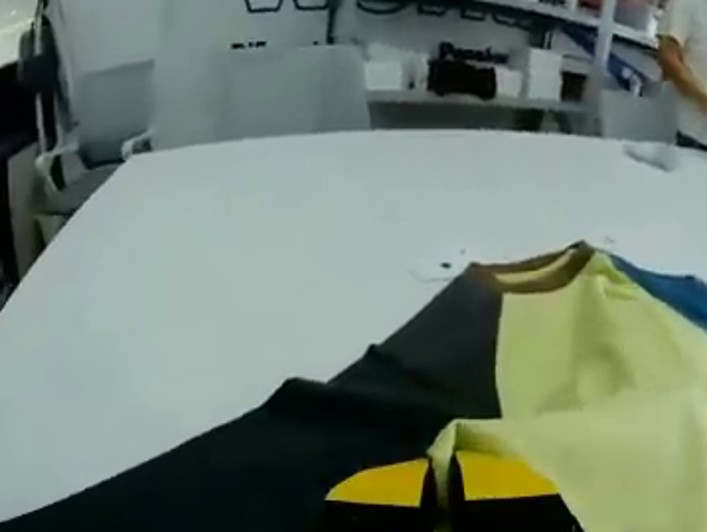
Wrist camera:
Prompt: How far do you reckon the garment @ x=591, y=390 is from the white table @ x=196, y=271?
Response: 0.4 m

Prompt: Of the white table @ x=196, y=271 and the garment @ x=591, y=390, which is a longer way from the camera?
Response: the white table

Prompt: Estimate the true distance between the spot at x=313, y=42 and the spot at x=388, y=76.
Response: 0.7 m

Prompt: The spot at x=597, y=2 nearer to the lens than the spot at x=269, y=368?
Response: nope

